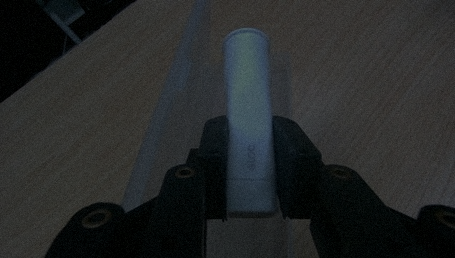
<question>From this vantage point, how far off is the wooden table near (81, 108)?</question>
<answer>It's roughly 270 millimeters from the lens.</answer>
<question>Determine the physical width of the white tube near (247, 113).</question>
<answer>Just about 18 millimeters.</answer>
